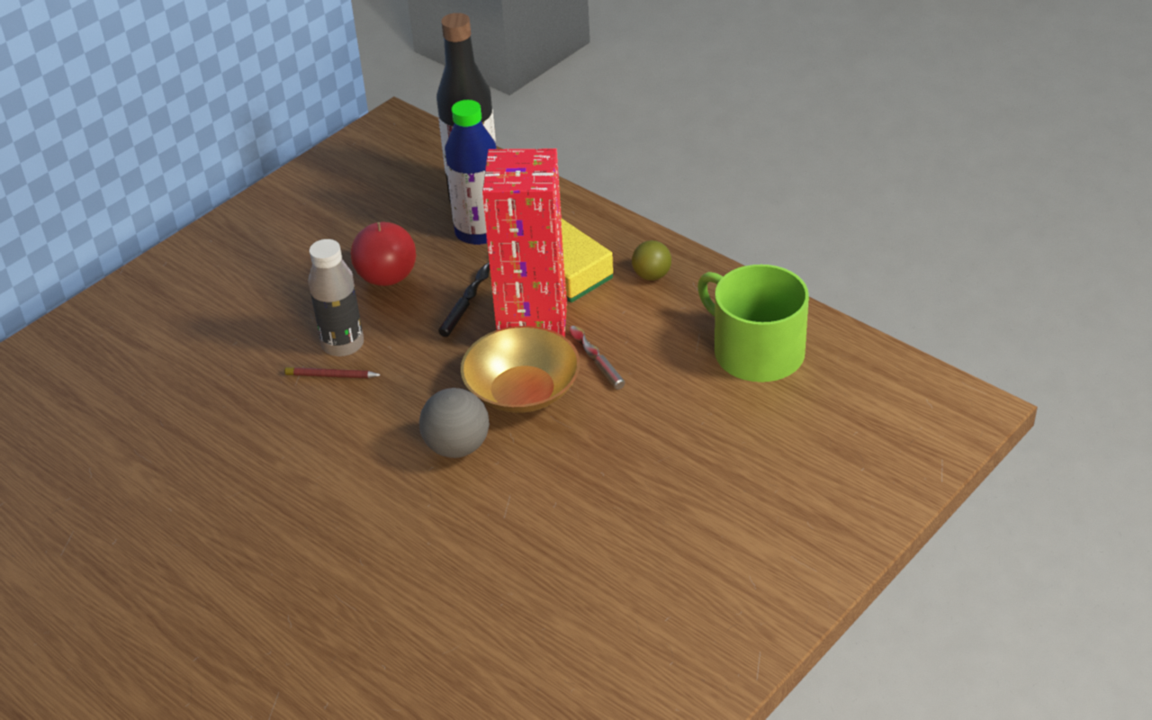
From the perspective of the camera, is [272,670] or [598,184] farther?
[598,184]

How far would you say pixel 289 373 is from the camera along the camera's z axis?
5.512 ft

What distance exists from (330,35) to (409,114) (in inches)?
5.42

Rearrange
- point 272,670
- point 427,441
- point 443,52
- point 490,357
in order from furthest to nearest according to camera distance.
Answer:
1. point 443,52
2. point 490,357
3. point 427,441
4. point 272,670

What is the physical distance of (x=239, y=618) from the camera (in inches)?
57.24

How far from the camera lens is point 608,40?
3851mm

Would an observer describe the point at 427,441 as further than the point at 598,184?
No

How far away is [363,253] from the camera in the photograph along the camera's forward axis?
1.744 m

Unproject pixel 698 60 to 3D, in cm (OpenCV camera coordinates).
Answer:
(28.2, -68.6, 377.1)

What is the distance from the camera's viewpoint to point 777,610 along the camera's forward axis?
1.433 m

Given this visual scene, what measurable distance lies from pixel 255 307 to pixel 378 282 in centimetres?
13.7

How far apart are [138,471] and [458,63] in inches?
21.45

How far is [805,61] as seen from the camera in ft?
12.297

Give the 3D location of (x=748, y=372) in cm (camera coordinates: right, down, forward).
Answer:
(17.2, 1.2, 164.1)

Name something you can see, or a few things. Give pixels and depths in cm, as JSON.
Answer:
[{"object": "bowl", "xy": [520, 368], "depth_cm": 167.1}]

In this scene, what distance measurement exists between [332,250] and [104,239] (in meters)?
0.394

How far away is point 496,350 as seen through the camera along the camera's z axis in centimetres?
167.1

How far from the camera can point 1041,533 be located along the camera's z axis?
268.4cm
